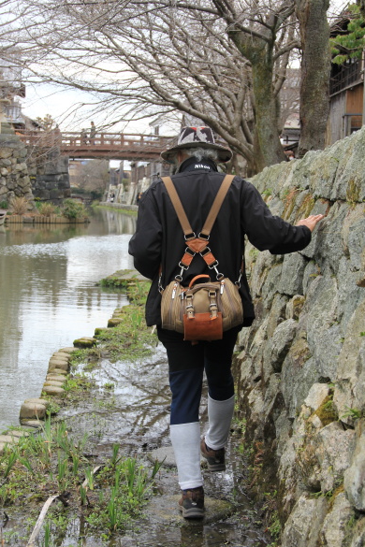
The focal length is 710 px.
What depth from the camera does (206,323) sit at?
133 inches

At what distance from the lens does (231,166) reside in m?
21.8

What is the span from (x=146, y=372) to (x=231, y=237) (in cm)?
334

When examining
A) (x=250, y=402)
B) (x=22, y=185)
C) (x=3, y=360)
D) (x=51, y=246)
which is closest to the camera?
(x=250, y=402)

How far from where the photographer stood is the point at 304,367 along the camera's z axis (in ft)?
11.2

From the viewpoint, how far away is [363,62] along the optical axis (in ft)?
48.3

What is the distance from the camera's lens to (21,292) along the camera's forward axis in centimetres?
1179

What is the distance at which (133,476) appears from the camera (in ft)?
12.2

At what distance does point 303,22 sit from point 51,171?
33.6 meters

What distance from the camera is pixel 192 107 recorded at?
49.2ft

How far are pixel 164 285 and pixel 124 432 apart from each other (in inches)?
66.9

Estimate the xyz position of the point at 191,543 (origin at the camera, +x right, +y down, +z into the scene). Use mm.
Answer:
(41, 1242, 3274)

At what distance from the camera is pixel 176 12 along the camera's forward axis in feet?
40.0

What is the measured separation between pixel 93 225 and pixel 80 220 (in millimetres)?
1456

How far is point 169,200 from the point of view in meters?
3.54

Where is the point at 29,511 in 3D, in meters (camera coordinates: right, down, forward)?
(-0.76, 1.19, 3.56)

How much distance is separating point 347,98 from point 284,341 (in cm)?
1446

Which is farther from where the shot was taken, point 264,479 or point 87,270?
point 87,270

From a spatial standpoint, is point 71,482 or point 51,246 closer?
point 71,482

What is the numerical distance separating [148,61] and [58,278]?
4.41m

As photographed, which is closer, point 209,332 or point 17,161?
point 209,332

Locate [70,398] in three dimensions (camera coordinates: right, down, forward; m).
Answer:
(-0.90, 1.01, 5.72)

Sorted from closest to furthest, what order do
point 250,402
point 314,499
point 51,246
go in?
point 314,499, point 250,402, point 51,246
